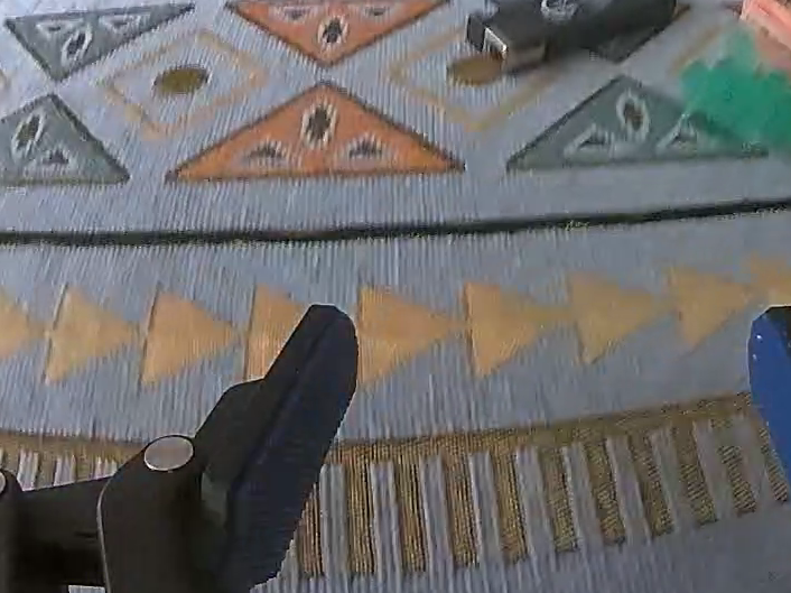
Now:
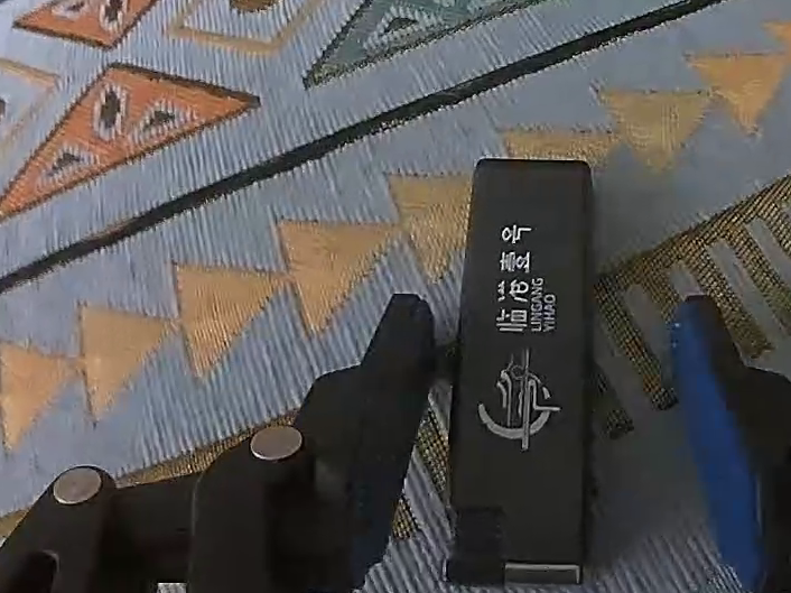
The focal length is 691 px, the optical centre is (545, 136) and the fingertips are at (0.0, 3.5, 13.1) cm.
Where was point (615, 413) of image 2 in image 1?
[705, 508]
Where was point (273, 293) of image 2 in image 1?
[449, 335]
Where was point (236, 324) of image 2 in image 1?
[409, 350]
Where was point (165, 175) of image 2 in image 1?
[364, 201]
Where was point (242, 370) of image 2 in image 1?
[406, 390]
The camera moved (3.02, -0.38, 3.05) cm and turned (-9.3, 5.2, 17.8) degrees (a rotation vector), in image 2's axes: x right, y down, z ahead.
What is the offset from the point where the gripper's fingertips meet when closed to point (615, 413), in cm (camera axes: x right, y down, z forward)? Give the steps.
In image 1: (705, 508)
Lens distortion: too large to triangulate
Depth by eye ~ 11.9 cm
Right of the camera ~ 1.3 cm
Down from the camera ~ 5.1 cm
From the fingertips = (right, down, depth) - fingertips = (1.3, 5.1, 11.9) - (0.0, 3.5, 13.1) = (1.3, 1.6, -1.2) cm
Between the fingers? maybe
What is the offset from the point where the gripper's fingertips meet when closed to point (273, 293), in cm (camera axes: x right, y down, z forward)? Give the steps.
In image 1: (449, 335)
Lens distortion: too large to triangulate
Depth by eye ~ 13.2 cm
Right of the camera ~ -5.6 cm
Down from the camera ~ 3.2 cm
From the fingertips = (right, down, depth) - fingertips = (-5.6, 3.2, 13.2) - (0.0, 3.5, 13.1) = (-5.6, -0.3, 0.1) cm
Between the fingers? no
